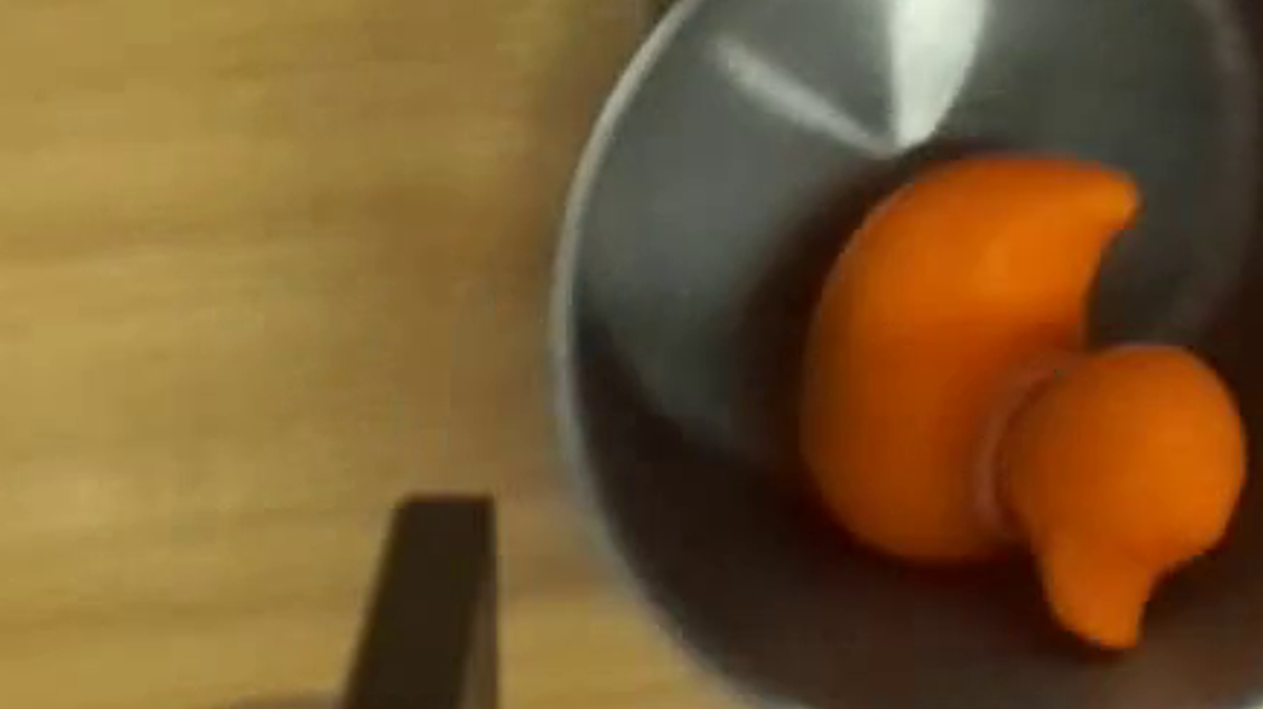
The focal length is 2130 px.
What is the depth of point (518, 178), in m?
0.255
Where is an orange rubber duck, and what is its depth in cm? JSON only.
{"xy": [1003, 443], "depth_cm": 24.2}
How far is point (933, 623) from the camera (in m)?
0.243
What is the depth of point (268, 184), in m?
0.253
